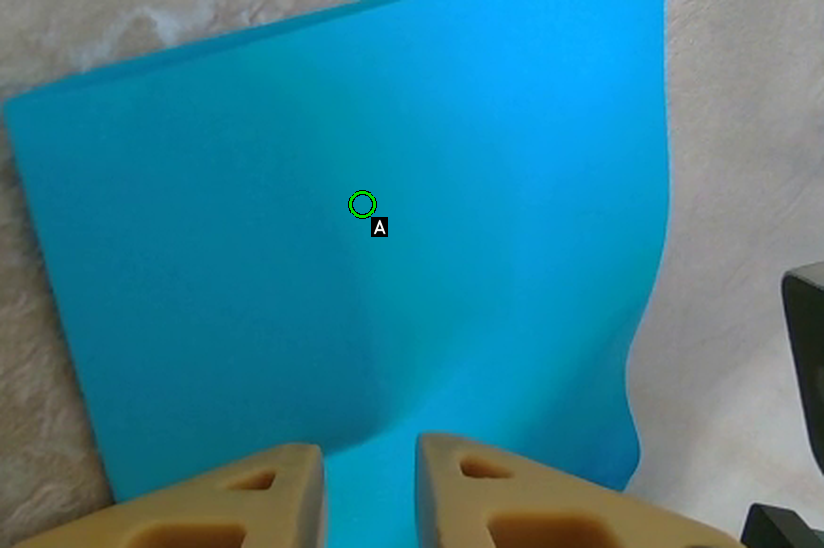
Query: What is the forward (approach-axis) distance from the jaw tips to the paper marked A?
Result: 0.7 centimeters
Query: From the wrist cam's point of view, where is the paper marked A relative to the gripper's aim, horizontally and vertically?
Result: right: 0.0 centimeters; up: 3.4 centimeters
